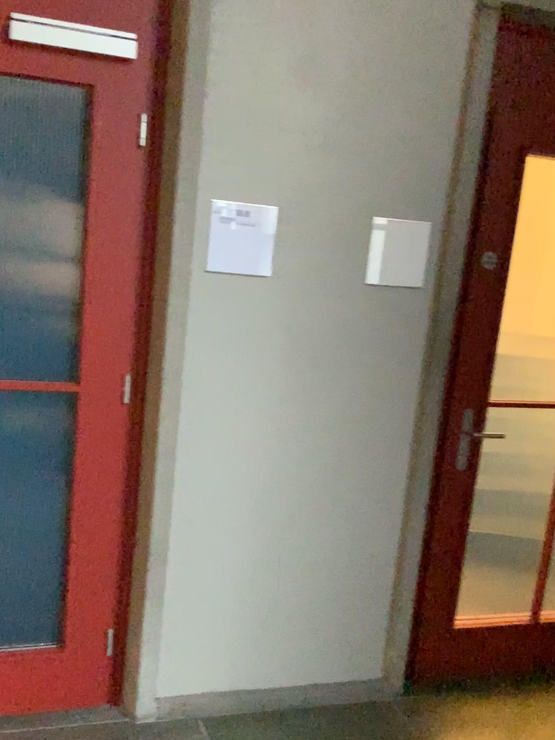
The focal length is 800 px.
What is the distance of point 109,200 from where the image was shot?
2388 millimetres

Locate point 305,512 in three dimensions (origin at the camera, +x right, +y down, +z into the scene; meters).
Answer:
(0.09, 0.49, 2.72)

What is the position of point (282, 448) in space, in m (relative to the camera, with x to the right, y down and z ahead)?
(0.02, 0.26, 2.65)

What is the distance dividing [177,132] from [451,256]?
3.40 feet

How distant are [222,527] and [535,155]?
65.8 inches

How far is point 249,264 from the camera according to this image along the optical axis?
2.49 meters

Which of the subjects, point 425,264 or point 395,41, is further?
point 425,264

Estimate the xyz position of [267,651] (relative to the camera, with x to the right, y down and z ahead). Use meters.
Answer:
(-0.03, 0.99, 2.77)

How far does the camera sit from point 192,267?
242 centimetres

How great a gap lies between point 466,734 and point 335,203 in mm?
1845

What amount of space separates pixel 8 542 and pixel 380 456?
1.27 m

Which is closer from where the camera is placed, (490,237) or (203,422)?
(203,422)

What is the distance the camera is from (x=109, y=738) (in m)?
2.50

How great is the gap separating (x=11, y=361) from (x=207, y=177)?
808mm

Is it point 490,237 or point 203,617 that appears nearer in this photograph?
point 203,617

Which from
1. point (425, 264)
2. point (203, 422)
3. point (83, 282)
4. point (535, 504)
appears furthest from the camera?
point (535, 504)

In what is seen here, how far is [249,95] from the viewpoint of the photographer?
2.40m

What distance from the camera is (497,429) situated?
9.82ft

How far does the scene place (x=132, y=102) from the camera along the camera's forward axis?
236cm

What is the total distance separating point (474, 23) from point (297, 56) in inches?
24.7

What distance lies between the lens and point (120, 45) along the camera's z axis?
7.57 ft

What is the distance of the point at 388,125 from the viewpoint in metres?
2.57

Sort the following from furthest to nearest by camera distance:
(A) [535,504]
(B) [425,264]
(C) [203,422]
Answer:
(A) [535,504] → (B) [425,264] → (C) [203,422]
